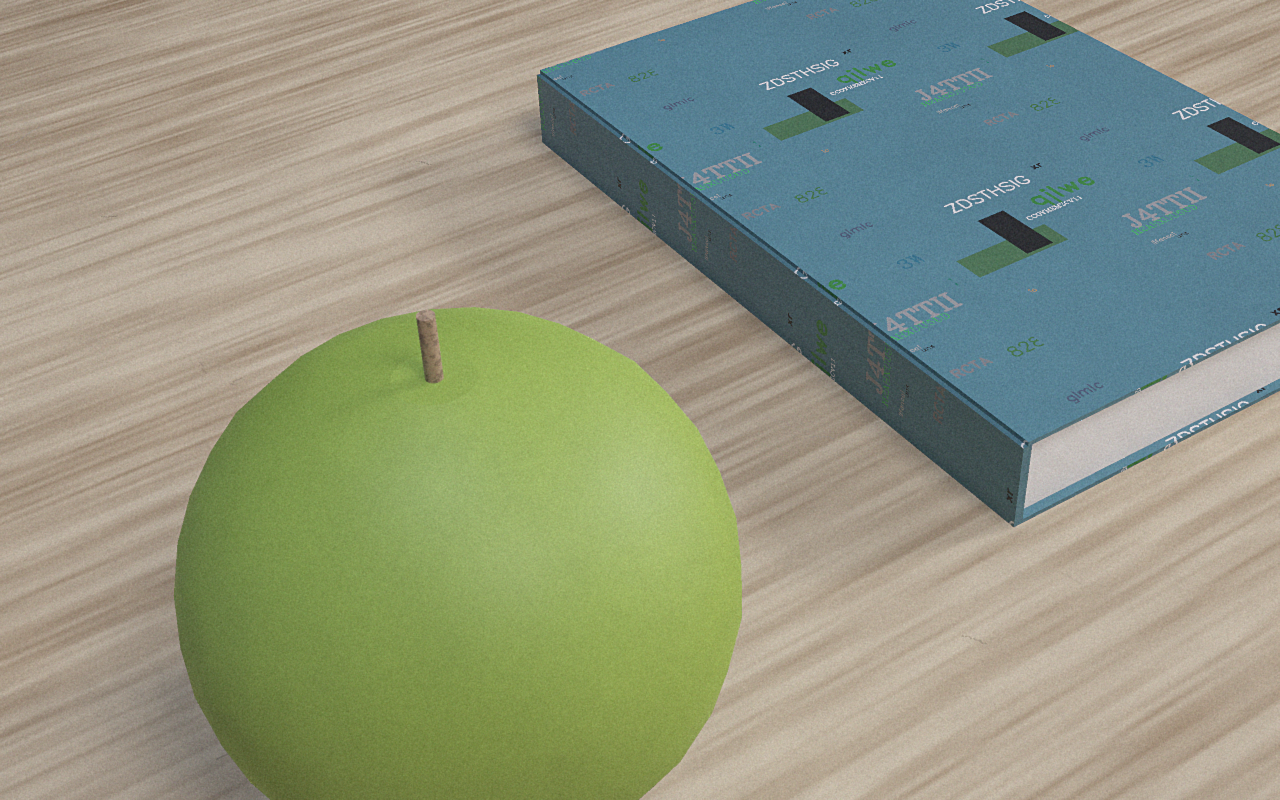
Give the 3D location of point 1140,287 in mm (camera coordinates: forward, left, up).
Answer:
(336, -97, 22)

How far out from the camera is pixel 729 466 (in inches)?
12.98

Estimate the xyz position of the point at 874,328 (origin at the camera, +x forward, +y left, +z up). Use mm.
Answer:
(331, -45, 14)

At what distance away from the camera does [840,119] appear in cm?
39.2

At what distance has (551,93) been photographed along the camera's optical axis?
0.413 metres

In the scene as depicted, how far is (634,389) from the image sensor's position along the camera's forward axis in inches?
9.46

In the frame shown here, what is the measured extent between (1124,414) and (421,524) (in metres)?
0.155

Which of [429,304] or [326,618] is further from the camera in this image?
[429,304]

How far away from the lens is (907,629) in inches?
11.60

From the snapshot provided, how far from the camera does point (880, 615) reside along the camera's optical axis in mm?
297

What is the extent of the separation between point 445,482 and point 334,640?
24 millimetres

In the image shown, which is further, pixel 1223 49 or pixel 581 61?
pixel 1223 49

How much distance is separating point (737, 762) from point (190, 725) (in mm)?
89

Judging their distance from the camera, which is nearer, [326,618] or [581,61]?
[326,618]

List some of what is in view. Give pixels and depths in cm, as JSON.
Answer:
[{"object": "book", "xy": [955, 221], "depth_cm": 35.7}]

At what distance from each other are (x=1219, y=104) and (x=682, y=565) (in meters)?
0.222

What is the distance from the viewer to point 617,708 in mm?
223

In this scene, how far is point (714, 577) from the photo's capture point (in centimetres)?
23.5
